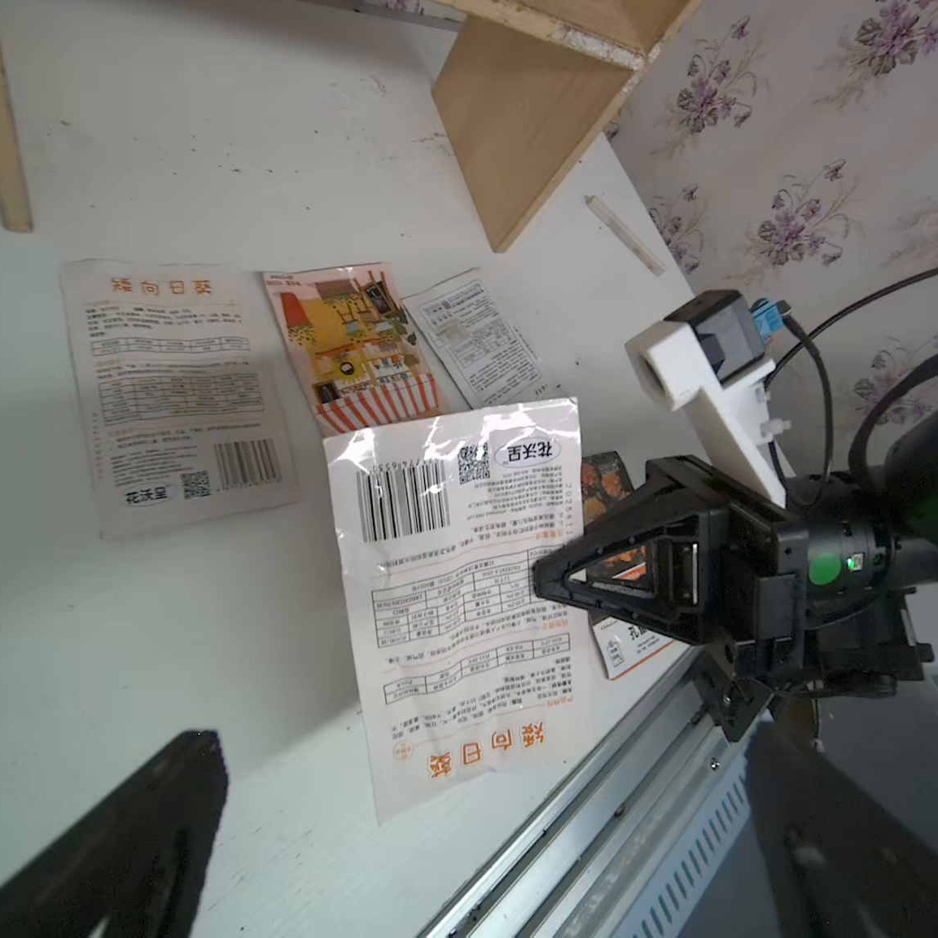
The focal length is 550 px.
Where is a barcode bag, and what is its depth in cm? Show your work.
Position in the image: (456, 492)
Edge pixels: (448, 415), (498, 768)
Apparent span = √((498 − 448)² + (768 − 415)²) = 357 px
True span ≈ 15.4 cm
Depth = focal length × true span / apparent span = 550 × 15.4 / 357 = 23.7 cm
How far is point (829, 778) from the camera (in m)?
0.078
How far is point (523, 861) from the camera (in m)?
0.363
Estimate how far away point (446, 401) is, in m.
0.462
